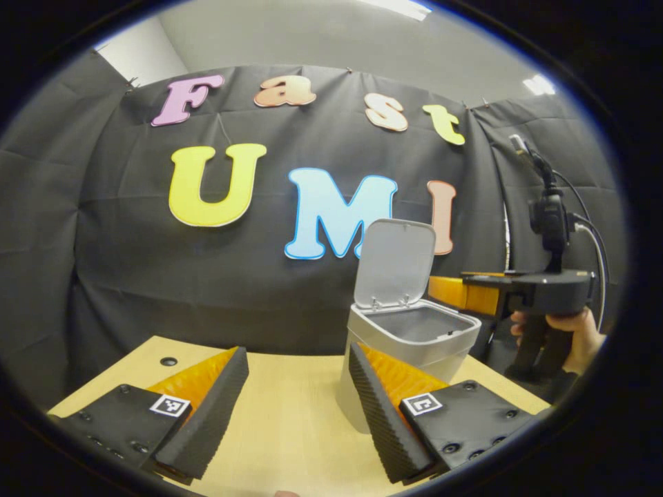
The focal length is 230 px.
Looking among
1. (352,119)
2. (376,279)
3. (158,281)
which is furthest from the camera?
(352,119)

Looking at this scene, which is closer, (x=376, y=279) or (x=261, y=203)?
(x=376, y=279)

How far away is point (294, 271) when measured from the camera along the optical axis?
729 mm

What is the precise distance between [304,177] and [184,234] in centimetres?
47.4

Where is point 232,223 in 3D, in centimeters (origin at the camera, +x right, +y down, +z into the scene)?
(-32.4, -9.8, 67.3)

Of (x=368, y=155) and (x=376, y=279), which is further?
(x=368, y=155)

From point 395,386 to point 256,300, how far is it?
0.68 metres

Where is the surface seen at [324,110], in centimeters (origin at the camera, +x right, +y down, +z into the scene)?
(0.0, -65.8, 76.0)

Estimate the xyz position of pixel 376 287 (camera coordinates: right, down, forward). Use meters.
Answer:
(0.104, 0.098, 0.485)

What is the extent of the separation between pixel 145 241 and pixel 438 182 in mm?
1241

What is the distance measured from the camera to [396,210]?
83.4 cm

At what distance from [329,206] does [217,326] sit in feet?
2.04

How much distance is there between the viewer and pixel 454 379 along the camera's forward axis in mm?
510

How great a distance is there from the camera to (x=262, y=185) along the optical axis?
700mm

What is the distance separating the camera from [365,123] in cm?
81.1

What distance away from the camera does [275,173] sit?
2.339ft

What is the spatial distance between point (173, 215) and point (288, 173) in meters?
0.44

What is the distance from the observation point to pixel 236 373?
0.11 meters

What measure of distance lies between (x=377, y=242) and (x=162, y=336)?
32.90 inches

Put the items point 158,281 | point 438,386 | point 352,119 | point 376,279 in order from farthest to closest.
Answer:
point 352,119 > point 158,281 > point 376,279 > point 438,386

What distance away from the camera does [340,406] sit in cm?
41.4

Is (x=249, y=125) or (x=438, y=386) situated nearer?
(x=438, y=386)

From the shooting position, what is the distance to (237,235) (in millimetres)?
677
